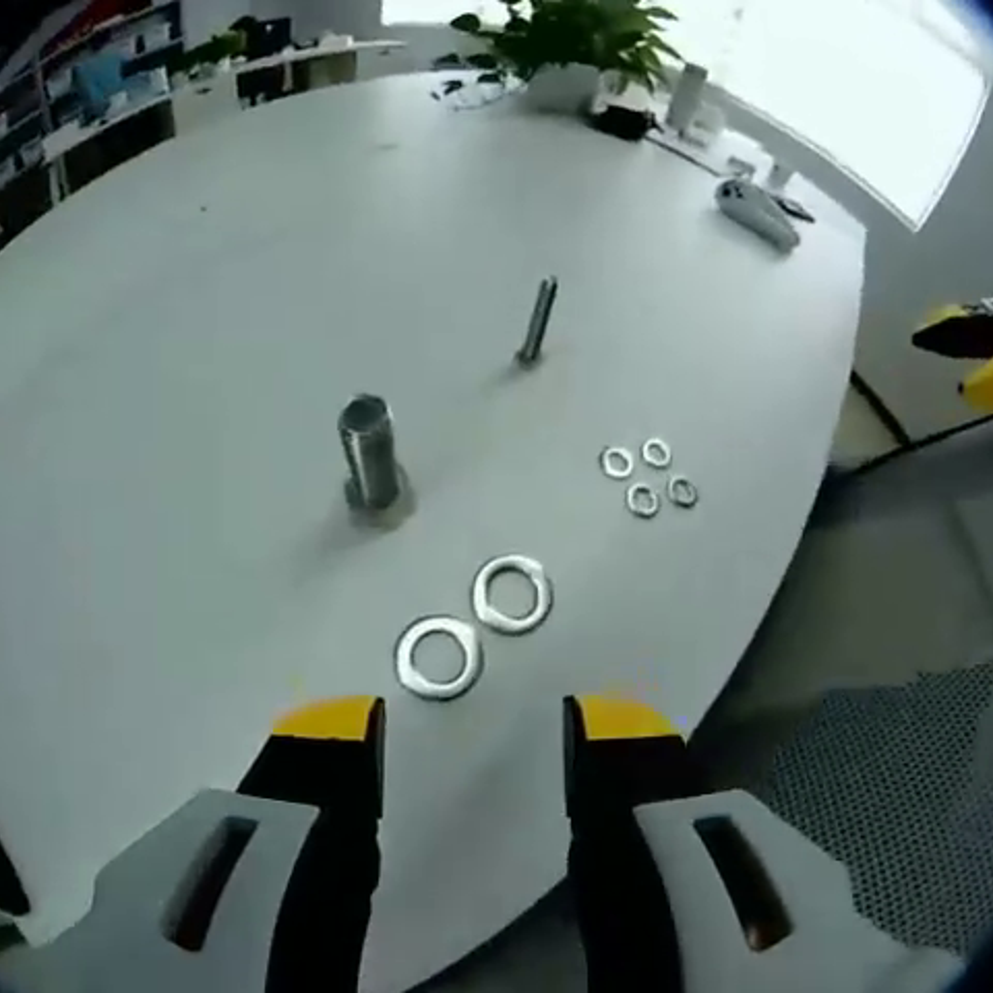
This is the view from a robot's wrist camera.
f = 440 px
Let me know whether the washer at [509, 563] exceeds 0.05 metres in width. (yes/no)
No

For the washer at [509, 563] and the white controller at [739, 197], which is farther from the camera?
The white controller

